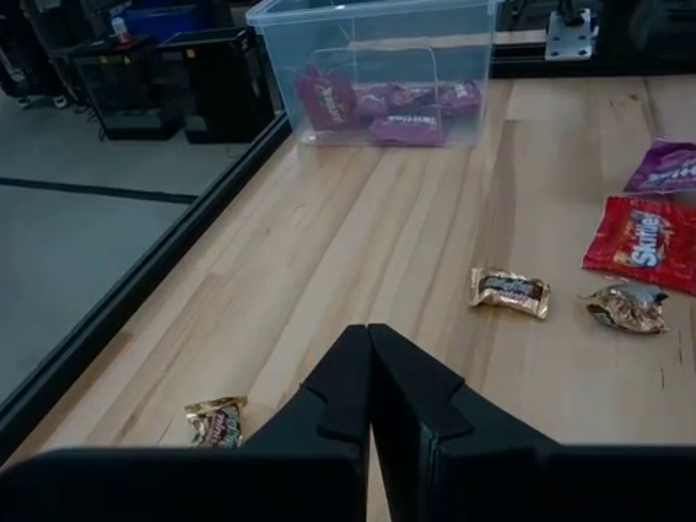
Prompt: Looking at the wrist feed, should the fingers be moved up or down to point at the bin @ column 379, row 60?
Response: Up

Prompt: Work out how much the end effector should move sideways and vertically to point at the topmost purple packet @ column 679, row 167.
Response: Right 27.1 cm, then up 0.3 cm

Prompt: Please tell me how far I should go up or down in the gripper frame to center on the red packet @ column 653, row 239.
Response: Down 4.0 cm

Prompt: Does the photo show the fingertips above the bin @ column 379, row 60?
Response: No

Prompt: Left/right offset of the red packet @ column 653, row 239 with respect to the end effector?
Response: Right 22.5 cm

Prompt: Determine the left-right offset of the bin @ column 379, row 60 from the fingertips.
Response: Right 4.7 cm

